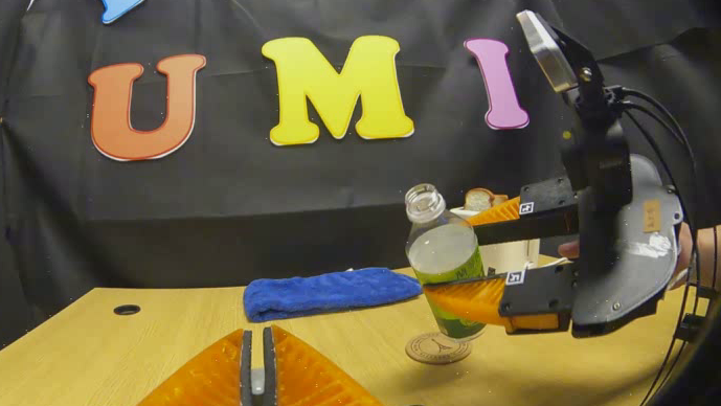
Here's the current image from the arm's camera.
(1) From where the camera stands, is the folded blue towel at (329,293) or the desk at (85,364) closer?
Solution: That would be the desk.
(2) What's the distance to the round coaster at (438,348) from the camera position? I need it in meters. Roughly is fine.
Solution: The round coaster at (438,348) sits about 0.38 meters away.
(3) Which is nearer to the camera, would you say: pixel (118,221) or pixel (302,328)?
Solution: pixel (302,328)
